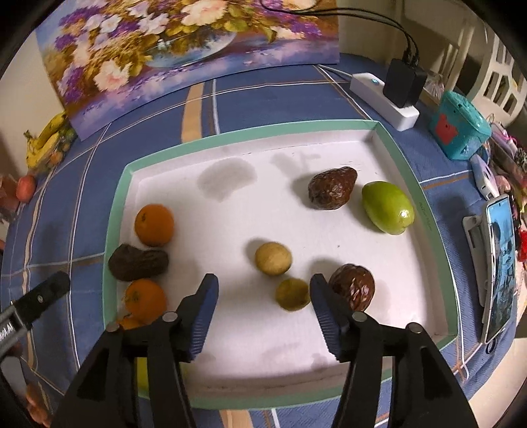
Seen through the front of a slide of this image, which side holds the green fruit @ (387,205), right or left? Right
If I poke the green fruit @ (387,205) on its right side, will it slide toward the centre of the photo? Yes
